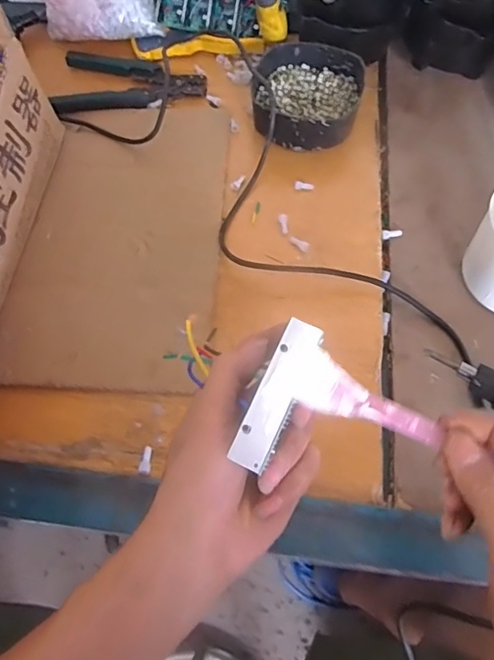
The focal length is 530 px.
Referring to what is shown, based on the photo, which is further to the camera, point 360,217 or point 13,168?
point 360,217

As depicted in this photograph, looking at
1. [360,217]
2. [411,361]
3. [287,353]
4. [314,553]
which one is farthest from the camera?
[360,217]

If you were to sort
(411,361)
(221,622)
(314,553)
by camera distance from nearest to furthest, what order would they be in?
(314,553), (411,361), (221,622)

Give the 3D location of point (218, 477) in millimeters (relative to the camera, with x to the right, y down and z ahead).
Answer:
(-15, 75, 289)

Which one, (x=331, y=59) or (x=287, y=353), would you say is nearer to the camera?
(x=287, y=353)

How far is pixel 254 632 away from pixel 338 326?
32.88 inches

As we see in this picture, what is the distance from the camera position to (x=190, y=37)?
62.6cm

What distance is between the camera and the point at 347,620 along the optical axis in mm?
1044

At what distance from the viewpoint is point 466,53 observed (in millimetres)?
541

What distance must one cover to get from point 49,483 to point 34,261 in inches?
8.14

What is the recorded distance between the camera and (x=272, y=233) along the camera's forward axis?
0.52 metres

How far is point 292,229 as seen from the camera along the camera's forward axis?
524mm

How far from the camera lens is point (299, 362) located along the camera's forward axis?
0.29 metres

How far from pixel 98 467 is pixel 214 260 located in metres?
0.21

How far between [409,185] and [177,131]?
0.27 meters

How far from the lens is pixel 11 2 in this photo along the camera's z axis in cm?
67.2

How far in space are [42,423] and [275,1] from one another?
480 mm

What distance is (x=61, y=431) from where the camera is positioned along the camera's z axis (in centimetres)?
45.6

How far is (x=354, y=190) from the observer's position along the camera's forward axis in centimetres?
54.0

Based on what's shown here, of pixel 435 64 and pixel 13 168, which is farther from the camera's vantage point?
pixel 435 64

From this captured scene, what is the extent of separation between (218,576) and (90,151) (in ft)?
1.48

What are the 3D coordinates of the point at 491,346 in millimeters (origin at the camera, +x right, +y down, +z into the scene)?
(214, 12, 469)

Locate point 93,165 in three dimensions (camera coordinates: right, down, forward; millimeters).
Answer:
(-168, -180, 557)
